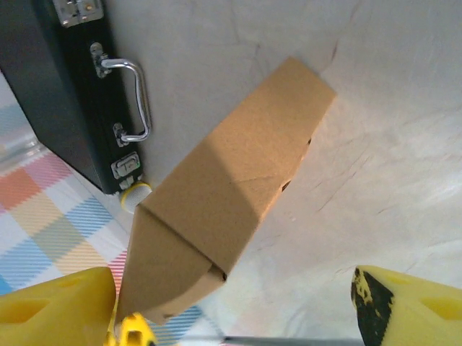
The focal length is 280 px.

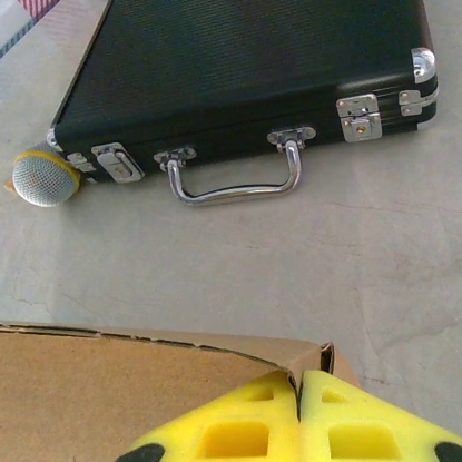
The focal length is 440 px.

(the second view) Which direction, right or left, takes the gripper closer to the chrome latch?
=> Right
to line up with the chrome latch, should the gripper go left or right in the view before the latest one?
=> Left
